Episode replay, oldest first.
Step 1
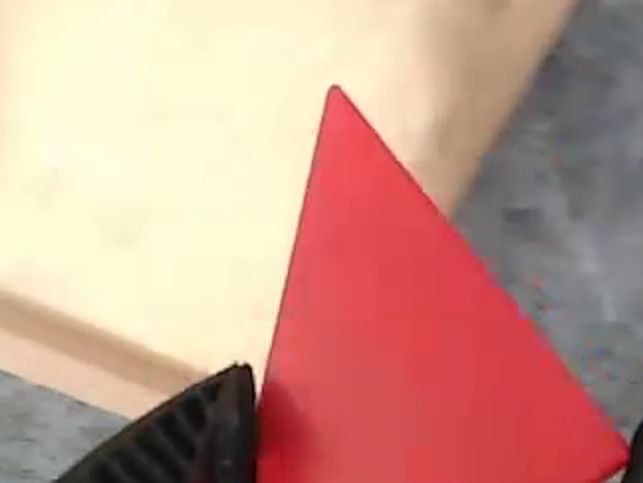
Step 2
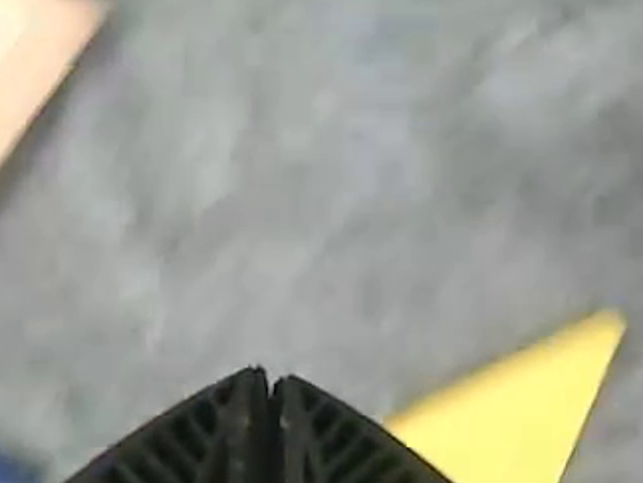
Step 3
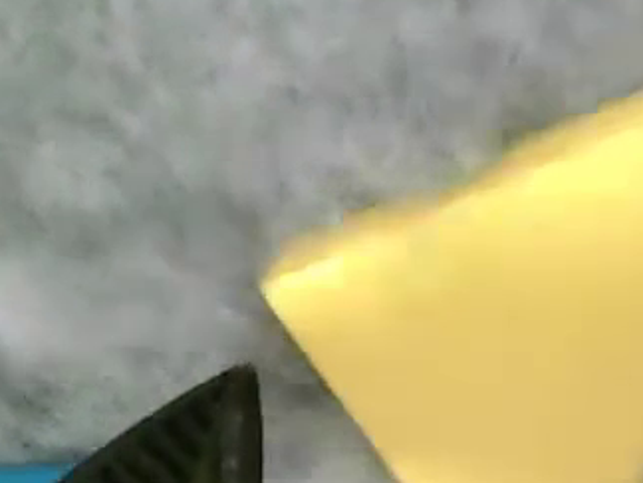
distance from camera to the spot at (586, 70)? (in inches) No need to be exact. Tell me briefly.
Looks like 4 inches.
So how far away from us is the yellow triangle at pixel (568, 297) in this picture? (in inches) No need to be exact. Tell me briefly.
About 4 inches from the camera.
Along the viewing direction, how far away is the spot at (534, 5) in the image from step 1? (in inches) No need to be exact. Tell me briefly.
The camera is 6 inches from the spot at (534, 5) in the image from step 1.
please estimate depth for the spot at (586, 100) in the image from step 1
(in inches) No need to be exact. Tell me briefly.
7 inches, roughly.
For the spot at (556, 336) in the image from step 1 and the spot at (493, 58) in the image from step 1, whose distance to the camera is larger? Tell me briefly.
The spot at (556, 336) in the image from step 1 is the farther one.
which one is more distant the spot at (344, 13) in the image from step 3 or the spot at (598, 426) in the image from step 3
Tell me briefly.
The spot at (598, 426) in the image from step 3 is more distant.
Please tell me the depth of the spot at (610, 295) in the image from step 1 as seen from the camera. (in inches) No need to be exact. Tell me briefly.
That's 8 inches.
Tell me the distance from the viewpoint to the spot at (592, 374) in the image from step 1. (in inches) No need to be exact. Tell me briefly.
About 8 inches.
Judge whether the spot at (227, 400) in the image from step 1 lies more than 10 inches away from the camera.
Nope.
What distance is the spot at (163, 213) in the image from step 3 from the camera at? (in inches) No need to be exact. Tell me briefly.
4 inches.
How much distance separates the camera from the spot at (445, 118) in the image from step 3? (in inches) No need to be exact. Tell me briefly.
About 4 inches from the camera.
